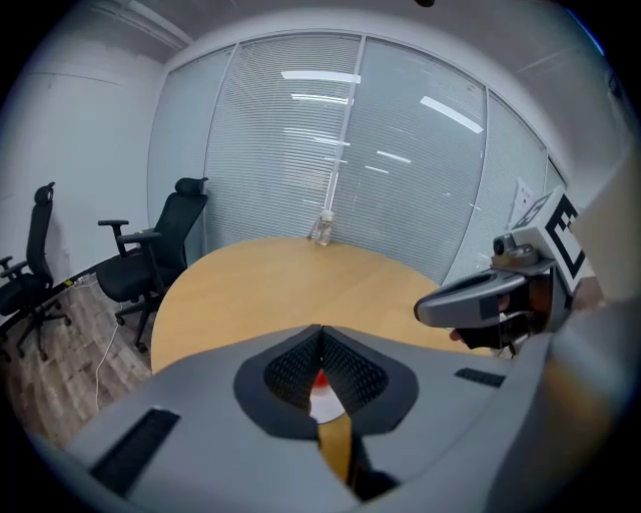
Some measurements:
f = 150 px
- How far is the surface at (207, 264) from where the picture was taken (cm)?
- 40.3 cm.
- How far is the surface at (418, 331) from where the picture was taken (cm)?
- 32.1 cm.
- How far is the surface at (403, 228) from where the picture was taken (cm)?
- 97.4 cm.
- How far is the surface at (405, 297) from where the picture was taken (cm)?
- 46.5 cm.
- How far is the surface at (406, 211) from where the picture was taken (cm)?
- 93.3 cm.
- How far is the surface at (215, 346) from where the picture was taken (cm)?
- 19.8 cm.
